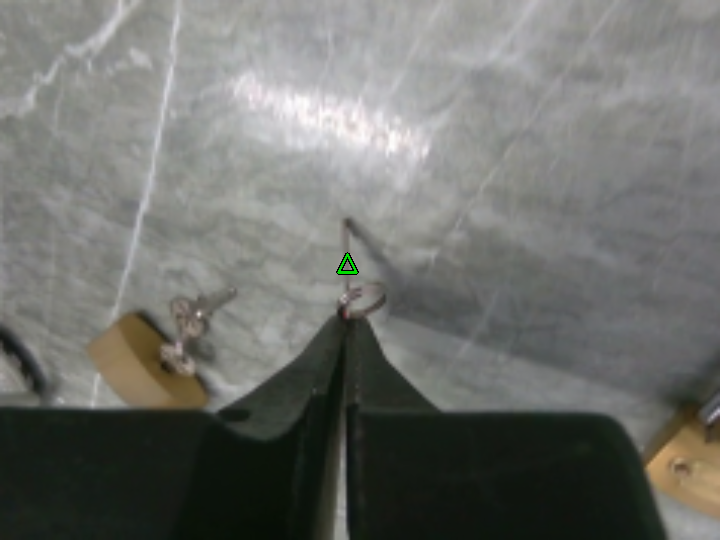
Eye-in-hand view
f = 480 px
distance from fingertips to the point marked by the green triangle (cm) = 2.0
